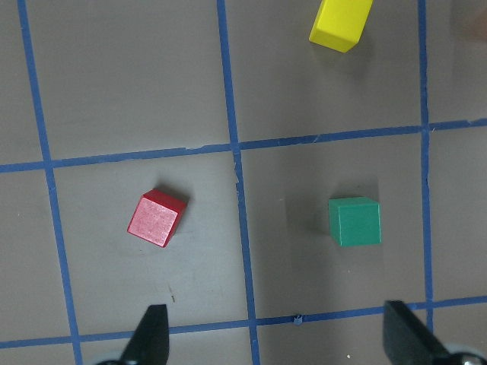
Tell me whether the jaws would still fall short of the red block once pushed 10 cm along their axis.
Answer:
yes
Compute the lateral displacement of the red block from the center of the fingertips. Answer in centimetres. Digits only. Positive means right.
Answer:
-11.6
